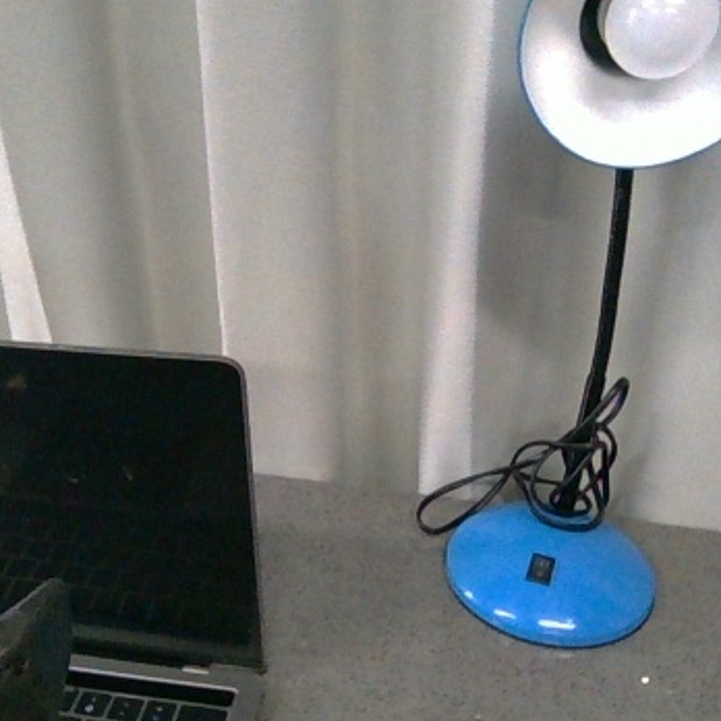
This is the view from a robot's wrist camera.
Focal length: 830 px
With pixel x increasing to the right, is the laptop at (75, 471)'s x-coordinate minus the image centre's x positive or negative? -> negative
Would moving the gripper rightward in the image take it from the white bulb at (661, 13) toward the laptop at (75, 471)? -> no
